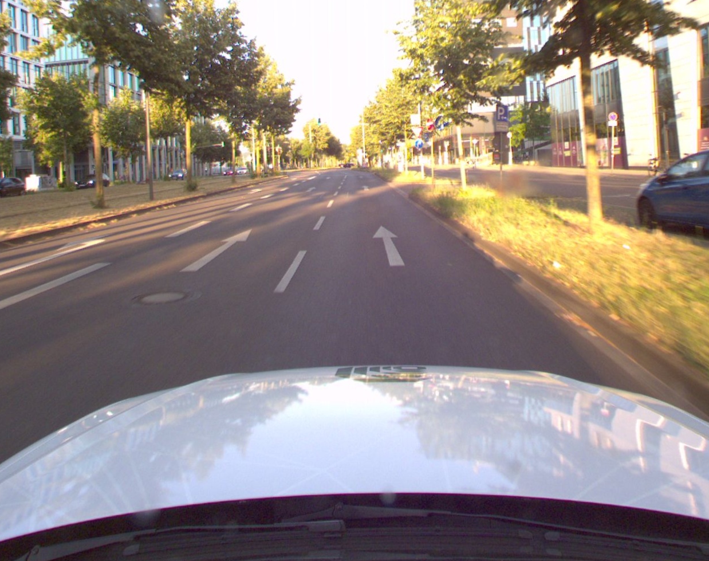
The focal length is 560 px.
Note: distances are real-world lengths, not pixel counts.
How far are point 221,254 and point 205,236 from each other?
2.55 m

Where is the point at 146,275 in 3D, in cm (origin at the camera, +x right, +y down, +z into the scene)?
(-292, -10, 806)

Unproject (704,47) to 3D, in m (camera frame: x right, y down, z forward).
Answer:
(16.53, -10.66, 24.06)

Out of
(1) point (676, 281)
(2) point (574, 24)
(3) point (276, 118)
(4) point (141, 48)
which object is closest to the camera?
(1) point (676, 281)

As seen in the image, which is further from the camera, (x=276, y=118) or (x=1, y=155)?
(x=1, y=155)

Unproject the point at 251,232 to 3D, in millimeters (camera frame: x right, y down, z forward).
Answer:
(-2255, -1062, 12348)

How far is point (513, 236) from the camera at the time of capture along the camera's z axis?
355 inches

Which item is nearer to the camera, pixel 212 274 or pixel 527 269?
pixel 527 269

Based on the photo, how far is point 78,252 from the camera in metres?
10.3

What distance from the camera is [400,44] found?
16594 mm

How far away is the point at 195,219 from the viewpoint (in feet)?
51.9

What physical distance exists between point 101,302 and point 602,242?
254 inches

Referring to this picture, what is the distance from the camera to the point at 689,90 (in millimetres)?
25336

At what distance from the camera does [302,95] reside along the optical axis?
46657 millimetres

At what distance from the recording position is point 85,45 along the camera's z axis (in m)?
17.9

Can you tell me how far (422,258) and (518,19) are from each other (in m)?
4.96

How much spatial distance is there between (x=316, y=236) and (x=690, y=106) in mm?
23373

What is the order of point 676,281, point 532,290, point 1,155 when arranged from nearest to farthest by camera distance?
point 676,281 < point 532,290 < point 1,155

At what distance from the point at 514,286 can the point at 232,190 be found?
2645cm

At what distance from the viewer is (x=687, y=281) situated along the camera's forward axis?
547 centimetres

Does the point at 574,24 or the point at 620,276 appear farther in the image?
the point at 574,24

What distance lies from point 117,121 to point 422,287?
44.6m

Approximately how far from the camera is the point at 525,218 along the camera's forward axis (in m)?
10.9
